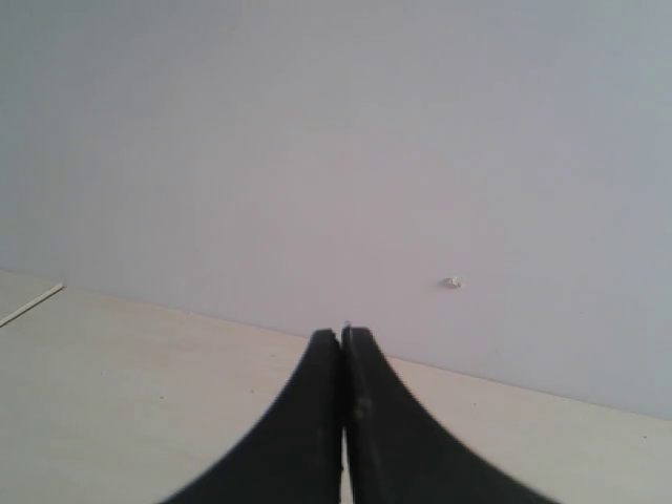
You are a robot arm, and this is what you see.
What's the camera's distance to the spot at <56, 420>? Answer in a sentence. By my estimate, the spot at <56, 420> is 49.5 cm from the camera.
Please report the distance between the lens and the spot at <105, 47>. Answer in a sentence. The spot at <105, 47> appears at a camera distance of 61.5 cm.
Tell me the distance from the viewpoint to the spot at <214, 90>. Answer in a sentence. The range from the camera to the spot at <214, 90> is 61.5 cm.
